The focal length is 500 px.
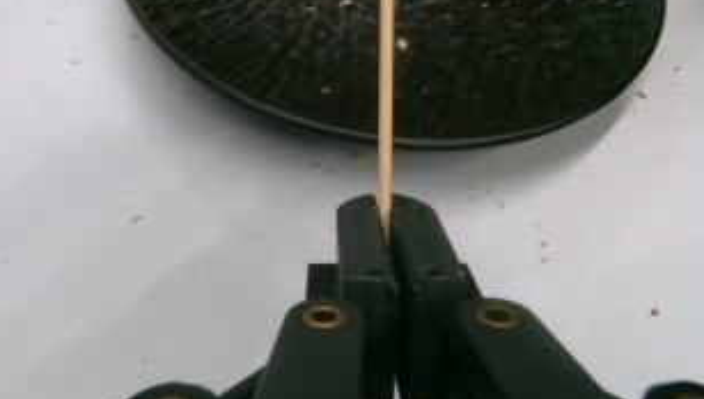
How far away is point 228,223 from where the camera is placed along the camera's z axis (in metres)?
0.150

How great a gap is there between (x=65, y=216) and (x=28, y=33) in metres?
0.081

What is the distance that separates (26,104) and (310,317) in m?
0.147

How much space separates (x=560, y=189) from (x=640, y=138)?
1.65 inches

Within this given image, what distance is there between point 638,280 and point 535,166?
0.048 metres

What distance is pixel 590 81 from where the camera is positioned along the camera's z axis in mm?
167

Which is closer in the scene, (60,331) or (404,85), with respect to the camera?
(60,331)

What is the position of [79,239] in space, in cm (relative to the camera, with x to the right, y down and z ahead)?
(-8.0, 1.2, 14.2)

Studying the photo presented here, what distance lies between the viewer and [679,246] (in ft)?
0.535

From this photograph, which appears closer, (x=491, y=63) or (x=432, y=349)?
(x=432, y=349)

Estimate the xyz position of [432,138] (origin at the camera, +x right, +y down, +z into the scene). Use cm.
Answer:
(2.3, -1.7, 14.5)

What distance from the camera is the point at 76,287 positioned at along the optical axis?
135 millimetres

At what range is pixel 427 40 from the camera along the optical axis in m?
0.183

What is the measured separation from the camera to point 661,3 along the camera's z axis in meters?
0.188

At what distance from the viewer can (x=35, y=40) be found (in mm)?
177

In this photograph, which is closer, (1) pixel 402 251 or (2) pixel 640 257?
(1) pixel 402 251

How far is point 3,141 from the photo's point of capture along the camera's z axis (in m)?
0.155

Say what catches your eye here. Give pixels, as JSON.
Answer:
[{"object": "skewer", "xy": [386, 72]}]
